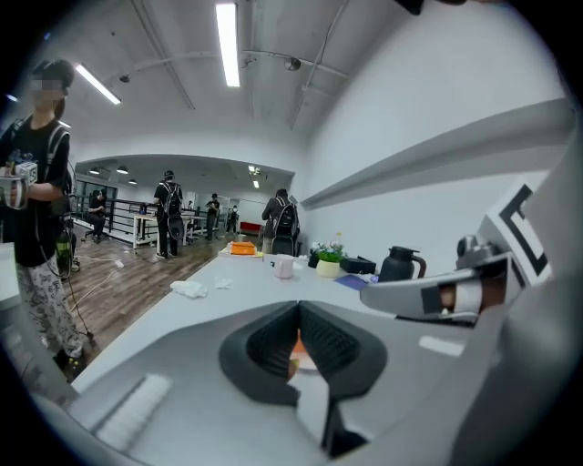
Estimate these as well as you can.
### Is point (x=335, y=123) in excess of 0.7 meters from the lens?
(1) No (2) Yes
2

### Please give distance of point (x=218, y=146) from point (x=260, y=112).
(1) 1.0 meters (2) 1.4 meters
1

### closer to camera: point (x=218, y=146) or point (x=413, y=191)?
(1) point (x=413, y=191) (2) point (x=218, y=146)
1

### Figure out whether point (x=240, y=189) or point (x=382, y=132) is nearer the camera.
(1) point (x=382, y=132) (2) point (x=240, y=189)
1

